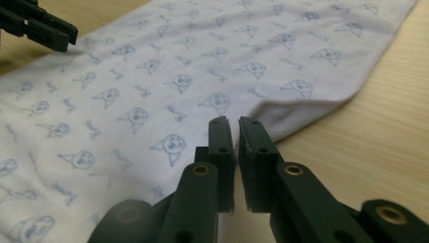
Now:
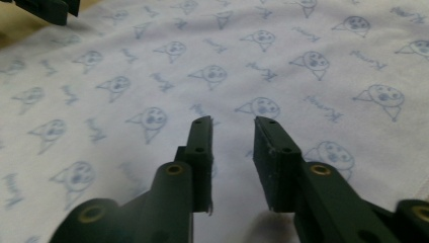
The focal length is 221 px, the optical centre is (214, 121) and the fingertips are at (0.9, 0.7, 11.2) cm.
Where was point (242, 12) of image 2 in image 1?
[233, 15]
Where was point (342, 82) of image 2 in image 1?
[303, 49]
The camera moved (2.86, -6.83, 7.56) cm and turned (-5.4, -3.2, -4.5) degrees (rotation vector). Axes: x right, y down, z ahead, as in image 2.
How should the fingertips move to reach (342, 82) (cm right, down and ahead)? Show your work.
In image 1: (303, 49)
Lens distortion: small
Corrected for the turn = (303, 49) rotated by (5.4, 3.2, 4.5) degrees = (328, 31)
Disparity in y = 31 − 82 = -51 px
Pixels from centre = 31 − 121 = -90 px
Depth = (focal length × move down − pixels from centre × move ahead) / disparity = (221 × (-6.83) − (-90) × 7.56) / (-51) = (-1509.43 − (-680.4)) / (-51) = -829.03 / (-51) = 16.3 cm
Right of the camera ≈ 9.6 cm
Down from the camera ≈ -2.9 cm
Offset = (right, down, depth) − fingertips = (9.6, -2.9, 16.3) − (0.9, 0.7, 11.2) = (8.7, -3.6, 5.1) cm
If I closed now, would that point be between the fingertips? no
